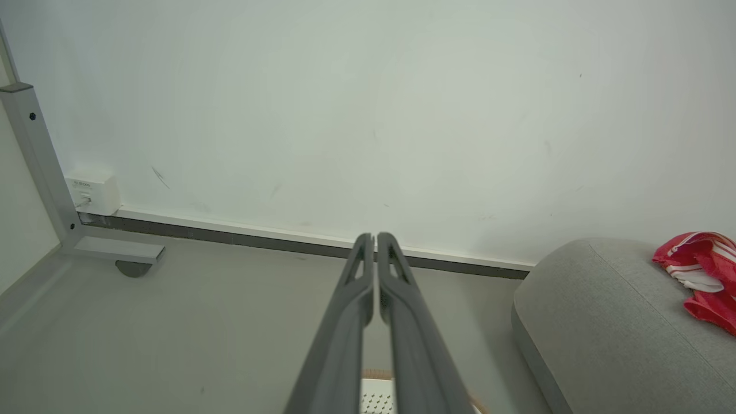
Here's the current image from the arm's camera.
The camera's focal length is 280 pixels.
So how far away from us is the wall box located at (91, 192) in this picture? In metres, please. 0.599 metres
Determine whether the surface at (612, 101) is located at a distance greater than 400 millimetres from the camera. yep
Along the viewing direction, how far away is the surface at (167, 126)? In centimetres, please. 58.2 centimetres
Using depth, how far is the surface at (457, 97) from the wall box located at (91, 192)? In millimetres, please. 837 millimetres
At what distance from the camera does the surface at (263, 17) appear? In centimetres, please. 49.1 centimetres
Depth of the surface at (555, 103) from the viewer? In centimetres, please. 61.5 centimetres
